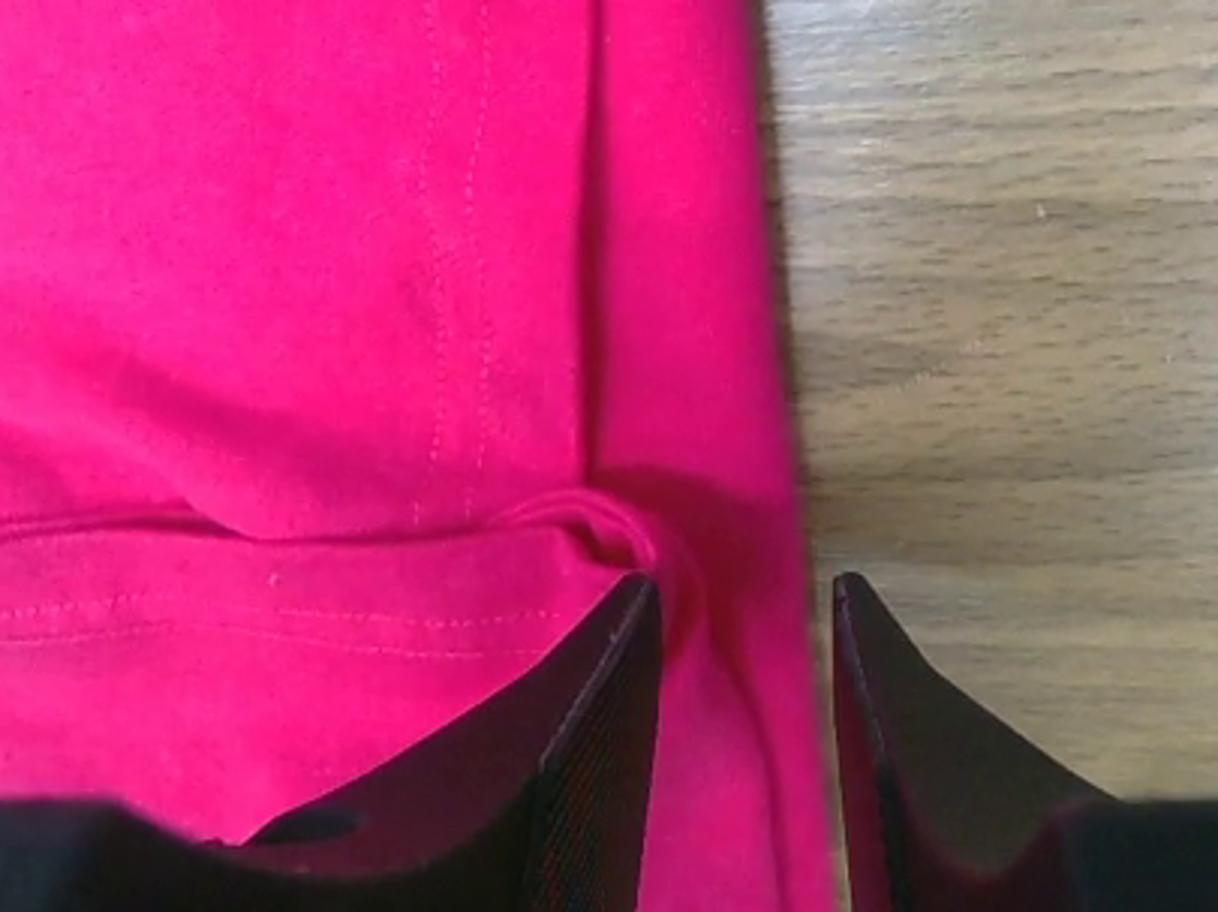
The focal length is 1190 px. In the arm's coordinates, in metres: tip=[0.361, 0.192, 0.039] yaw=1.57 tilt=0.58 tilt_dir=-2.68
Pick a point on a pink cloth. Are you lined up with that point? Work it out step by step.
Pink cloth: at (293, 302)
Spot straight below the gripper: (785, 533)
Error right in the picture ≈ -0.073 m
Error up in the picture ≈ 0.031 m
Picture right, in the arm's axes = (cos(yaw), sin(yaw)) = (cos(1.57), sin(1.57)) = (0.001, 1.000)
Picture up, in the arm's axes = (-sin(yaw), cos(yaw)) = (-1.000, 0.001)
Move = error right · picture right + error up · picture up = -0.073 · (0.001, 1.000) + 0.031 · (-1.000, 0.001) = (-0.031, -0.073) m
New position = tip + move = (0.361, 0.192) + (-0.031, -0.073) = (0.330, 0.119) m
Distance to move = √((-0.031)² + (-0.073)²) = 0.079 m
Lined up (within 0.02 m)? 0.079 ≥ 0.02, so no
